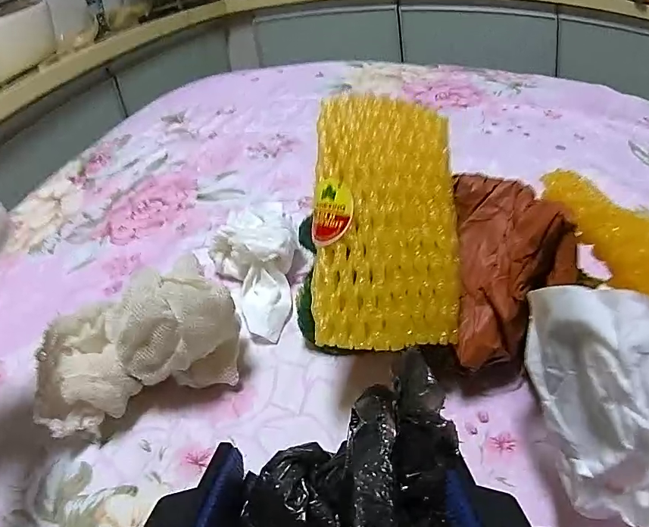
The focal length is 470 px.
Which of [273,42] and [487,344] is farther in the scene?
[273,42]

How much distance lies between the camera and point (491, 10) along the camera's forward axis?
35.14 inches

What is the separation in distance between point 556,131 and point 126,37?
77.5 centimetres

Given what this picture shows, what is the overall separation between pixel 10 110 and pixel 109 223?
0.456 meters

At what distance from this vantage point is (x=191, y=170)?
33.5 centimetres

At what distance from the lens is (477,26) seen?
3.033 ft

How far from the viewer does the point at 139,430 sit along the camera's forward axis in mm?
157

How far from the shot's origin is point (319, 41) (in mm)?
1057

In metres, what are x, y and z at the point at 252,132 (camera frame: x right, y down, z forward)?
(-0.059, -0.110, 0.375)

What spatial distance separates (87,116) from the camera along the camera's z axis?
0.713 m

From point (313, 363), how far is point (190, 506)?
94 mm

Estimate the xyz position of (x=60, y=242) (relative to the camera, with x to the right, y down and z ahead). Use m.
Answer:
(-0.185, -0.021, 0.292)

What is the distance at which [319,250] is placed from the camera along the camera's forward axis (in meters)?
0.137

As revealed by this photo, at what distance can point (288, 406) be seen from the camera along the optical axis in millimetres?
159

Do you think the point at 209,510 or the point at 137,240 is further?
the point at 137,240

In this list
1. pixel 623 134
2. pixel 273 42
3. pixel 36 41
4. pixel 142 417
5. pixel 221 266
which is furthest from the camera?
pixel 273 42

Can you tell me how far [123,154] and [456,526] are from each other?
15.96 inches

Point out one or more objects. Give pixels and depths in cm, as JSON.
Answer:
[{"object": "black plastic bag", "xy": [372, 510], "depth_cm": 8.7}, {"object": "cream cloth", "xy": [137, 351], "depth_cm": 14.9}]
